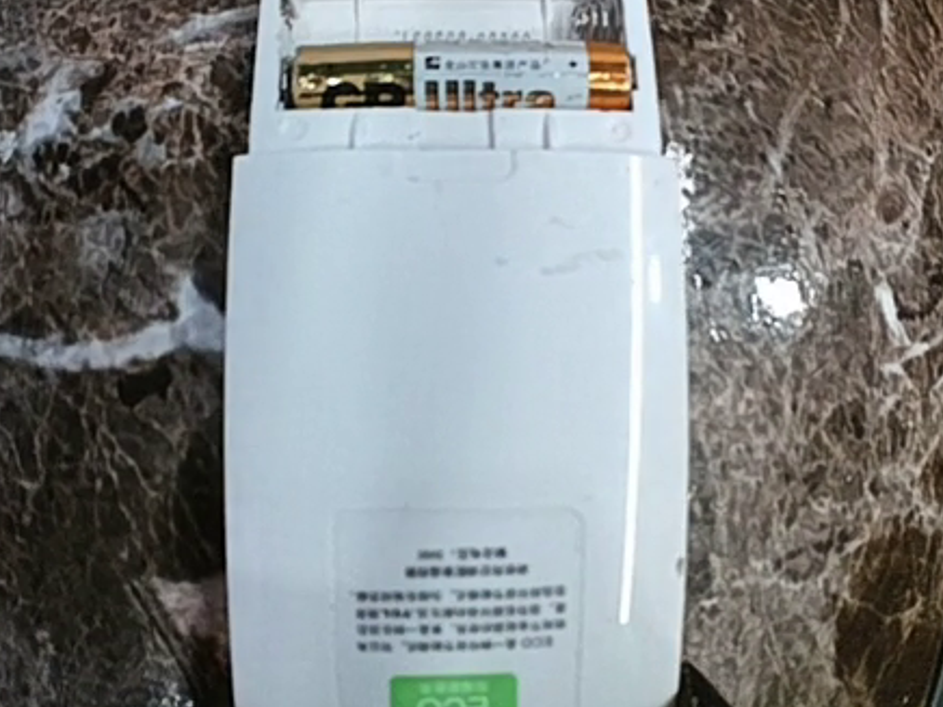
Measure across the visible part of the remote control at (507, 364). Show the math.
True span ≈ 5.2 cm
Endpoints: (226, 364), (686, 364)
Span in the image = 686 − 226 = 460 px
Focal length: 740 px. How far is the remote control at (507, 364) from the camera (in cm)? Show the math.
Distance = focal length × true span ÷ span in the image = 740 × 5.2 ÷ 460 = 8.4 cm
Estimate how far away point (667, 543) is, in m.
0.081
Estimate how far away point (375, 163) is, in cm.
8.2
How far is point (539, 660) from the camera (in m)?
0.079
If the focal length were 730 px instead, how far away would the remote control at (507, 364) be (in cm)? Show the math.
Distance = focal length × true span ÷ span in the image = 730 × 5.2 ÷ 460 = 8.3 cm
